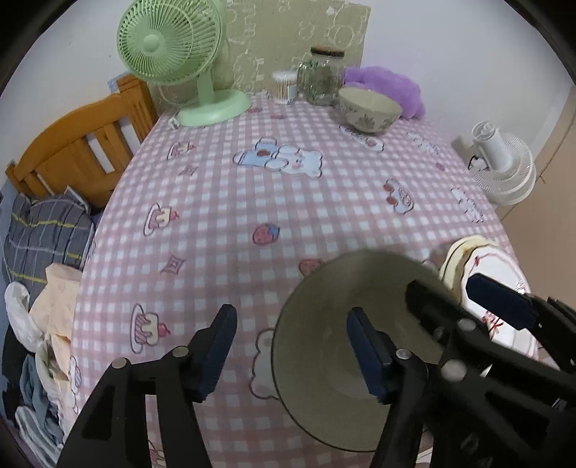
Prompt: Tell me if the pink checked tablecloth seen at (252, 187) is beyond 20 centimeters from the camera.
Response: yes

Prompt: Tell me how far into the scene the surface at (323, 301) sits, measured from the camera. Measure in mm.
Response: roughly 136 millimeters

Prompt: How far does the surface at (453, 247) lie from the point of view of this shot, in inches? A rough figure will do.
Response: roughly 8 inches

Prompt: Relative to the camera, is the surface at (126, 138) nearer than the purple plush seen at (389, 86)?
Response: no

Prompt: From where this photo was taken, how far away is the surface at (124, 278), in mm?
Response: roughly 212 millimeters

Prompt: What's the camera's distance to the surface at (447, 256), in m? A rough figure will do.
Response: roughly 0.20 meters

